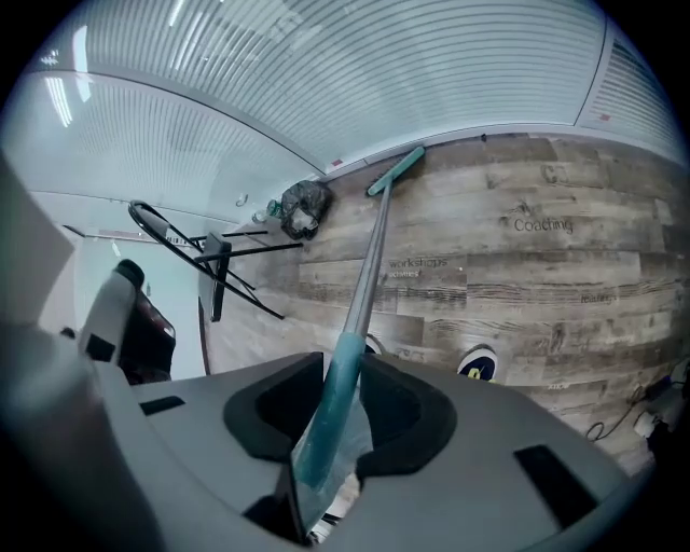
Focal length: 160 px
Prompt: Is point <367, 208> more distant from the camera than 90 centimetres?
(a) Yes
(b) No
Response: b

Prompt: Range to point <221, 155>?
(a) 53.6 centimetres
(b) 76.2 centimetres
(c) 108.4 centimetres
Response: a

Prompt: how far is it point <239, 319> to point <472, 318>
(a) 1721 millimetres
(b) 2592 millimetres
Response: a

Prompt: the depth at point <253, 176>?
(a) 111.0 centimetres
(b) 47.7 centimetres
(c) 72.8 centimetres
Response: c

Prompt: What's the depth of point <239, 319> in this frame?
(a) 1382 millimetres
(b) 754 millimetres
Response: a

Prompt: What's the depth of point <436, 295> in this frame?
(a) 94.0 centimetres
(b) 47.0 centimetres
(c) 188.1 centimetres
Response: b

